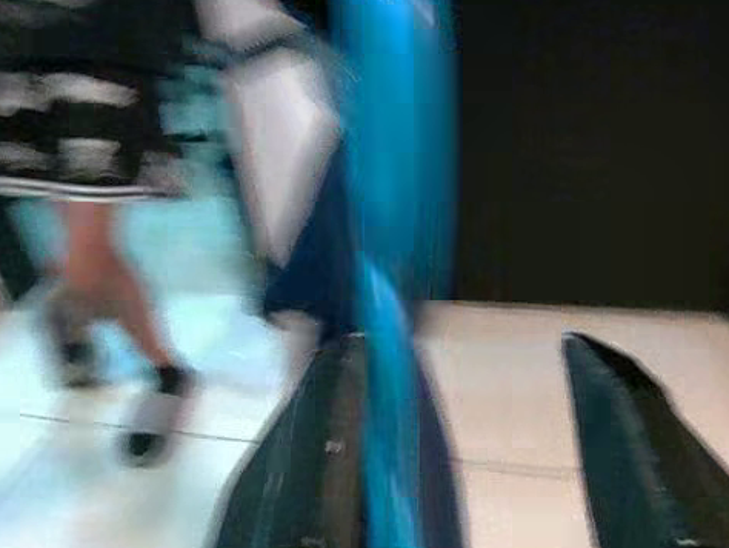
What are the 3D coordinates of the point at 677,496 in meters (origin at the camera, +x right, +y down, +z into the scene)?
(0.037, 0.026, 0.070)

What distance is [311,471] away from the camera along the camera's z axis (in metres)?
0.075

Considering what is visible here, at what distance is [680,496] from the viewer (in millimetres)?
70

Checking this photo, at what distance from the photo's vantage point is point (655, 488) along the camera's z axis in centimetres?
7.1

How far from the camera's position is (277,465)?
0.254 feet

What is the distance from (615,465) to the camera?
0.269ft

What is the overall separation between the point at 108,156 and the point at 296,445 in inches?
38.14

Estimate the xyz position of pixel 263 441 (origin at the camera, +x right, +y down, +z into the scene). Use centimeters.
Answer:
(-1.3, 2.2, 8.5)

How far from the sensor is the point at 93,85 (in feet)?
3.061

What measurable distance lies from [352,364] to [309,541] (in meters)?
0.032

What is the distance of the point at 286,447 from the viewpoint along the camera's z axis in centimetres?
8.0

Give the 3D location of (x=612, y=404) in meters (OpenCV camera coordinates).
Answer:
(0.036, 0.019, 0.086)

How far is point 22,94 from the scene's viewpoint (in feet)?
3.090

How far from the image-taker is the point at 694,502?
0.069 m

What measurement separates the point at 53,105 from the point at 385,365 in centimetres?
99.1

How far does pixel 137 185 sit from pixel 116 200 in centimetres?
4.3

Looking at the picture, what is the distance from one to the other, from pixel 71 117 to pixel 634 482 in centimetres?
101.4
